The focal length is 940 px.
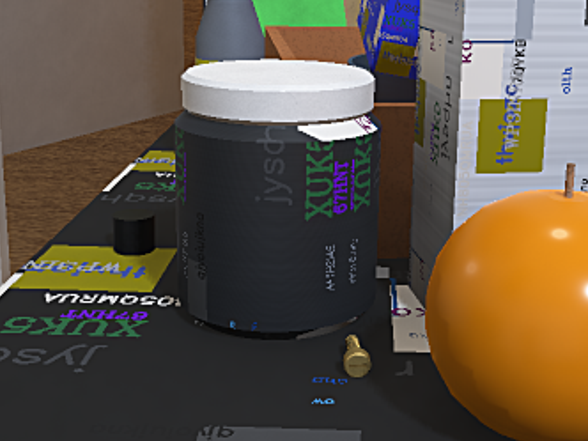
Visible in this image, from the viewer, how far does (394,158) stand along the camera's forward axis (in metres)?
0.442

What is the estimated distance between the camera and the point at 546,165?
347mm

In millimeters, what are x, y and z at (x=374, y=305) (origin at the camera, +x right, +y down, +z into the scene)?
(34, 36, 399)

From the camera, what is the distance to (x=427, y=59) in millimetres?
374

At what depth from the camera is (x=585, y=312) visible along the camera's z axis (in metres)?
0.249

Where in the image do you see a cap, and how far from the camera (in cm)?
(133, 232), 45.4 cm

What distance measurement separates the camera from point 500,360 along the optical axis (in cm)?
25.9

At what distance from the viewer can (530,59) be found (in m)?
0.334

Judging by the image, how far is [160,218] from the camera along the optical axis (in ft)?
1.697

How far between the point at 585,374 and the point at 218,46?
0.370 meters

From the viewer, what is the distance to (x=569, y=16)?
0.332 meters

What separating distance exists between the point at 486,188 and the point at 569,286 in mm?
100

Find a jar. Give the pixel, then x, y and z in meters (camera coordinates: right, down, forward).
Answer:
[277,197], at (-0.006, -0.008, 0.342)

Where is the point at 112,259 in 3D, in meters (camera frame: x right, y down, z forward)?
(-0.086, 0.018, 0.453)
